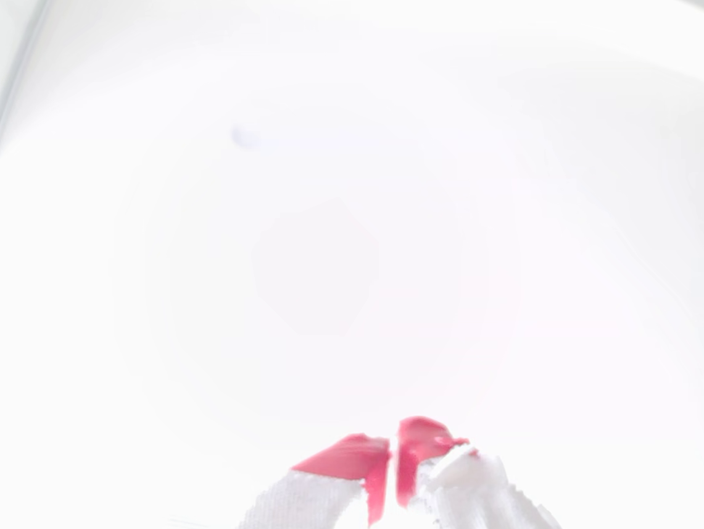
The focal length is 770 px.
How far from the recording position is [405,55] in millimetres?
409

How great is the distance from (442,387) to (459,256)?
0.07 meters

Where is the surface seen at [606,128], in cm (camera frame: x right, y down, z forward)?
(14.7, -7.9, 41.1)

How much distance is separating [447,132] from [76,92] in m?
0.20

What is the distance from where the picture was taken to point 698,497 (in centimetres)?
39.1

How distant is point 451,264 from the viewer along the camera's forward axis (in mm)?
396

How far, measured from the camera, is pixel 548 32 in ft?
1.35

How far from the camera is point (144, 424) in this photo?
1.221 feet

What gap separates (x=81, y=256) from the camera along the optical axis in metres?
0.38

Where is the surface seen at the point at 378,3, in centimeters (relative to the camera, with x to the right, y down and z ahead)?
(1.6, -14.7, 40.4)

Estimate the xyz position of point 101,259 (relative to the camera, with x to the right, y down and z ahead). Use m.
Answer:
(-0.130, -0.003, 0.380)

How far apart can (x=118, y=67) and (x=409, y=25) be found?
16.4cm

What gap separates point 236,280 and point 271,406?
0.218ft

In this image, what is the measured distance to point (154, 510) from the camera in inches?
14.44

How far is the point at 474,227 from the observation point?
399mm

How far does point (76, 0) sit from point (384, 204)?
21.5cm

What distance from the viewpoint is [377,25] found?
0.41 meters

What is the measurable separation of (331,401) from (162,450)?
9.0 cm
